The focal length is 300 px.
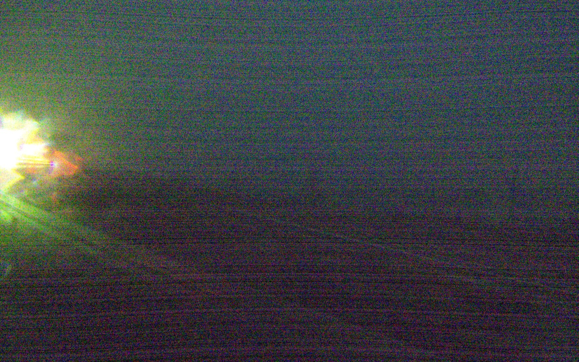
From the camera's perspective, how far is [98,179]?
21242mm

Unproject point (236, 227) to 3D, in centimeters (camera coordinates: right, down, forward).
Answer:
(-176, 120, 964)

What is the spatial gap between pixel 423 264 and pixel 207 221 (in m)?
6.77

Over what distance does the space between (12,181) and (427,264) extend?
25217 mm

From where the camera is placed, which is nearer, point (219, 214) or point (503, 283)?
point (503, 283)

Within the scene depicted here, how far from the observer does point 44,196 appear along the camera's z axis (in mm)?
14410

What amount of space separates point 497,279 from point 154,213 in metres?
10.7

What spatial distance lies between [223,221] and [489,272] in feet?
26.9

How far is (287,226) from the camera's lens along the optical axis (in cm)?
982

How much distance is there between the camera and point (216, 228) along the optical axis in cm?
965

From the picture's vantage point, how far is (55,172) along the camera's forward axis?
35.3 metres

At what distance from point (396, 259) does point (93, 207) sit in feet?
36.6

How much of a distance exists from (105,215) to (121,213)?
0.51 metres

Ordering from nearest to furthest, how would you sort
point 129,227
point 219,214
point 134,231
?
point 134,231, point 129,227, point 219,214

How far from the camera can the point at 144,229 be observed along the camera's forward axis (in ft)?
28.2

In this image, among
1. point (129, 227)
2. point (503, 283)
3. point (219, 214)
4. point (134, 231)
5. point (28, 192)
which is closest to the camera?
point (503, 283)

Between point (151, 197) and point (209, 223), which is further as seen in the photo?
point (151, 197)

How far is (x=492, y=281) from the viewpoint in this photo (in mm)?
6865

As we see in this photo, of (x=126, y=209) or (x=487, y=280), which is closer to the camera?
(x=487, y=280)

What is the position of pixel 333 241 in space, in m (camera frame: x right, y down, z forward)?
(1.24, 1.47, 8.73)

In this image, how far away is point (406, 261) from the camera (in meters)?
7.77

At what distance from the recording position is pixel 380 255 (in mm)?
7842

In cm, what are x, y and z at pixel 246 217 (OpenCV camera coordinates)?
(-159, 98, 1072)
